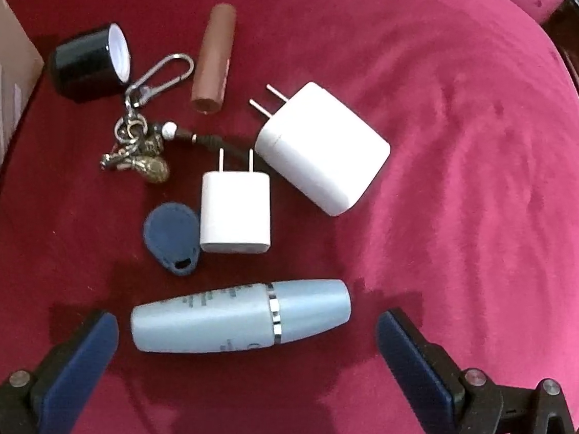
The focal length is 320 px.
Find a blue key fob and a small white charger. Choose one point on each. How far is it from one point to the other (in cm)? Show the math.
Blue key fob: pixel (172, 231), depth ≈ 14.1 cm
Small white charger: pixel (236, 210), depth ≈ 12.4 cm
Difference in the image plane ≈ 3.1 cm
Depth difference = 14.1 − 12.4 = 1.7 cm
Total distance = √(difference in the image plane² + depth difference²) = √(3.1² + 1.7²) = 3.5 cm
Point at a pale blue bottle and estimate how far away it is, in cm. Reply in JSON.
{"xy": [240, 317], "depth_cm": 11.6}
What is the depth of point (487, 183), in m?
0.17
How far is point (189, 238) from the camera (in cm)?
14.1
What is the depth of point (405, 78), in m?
0.18
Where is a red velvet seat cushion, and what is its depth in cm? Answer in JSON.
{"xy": [460, 172], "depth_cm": 16.8}
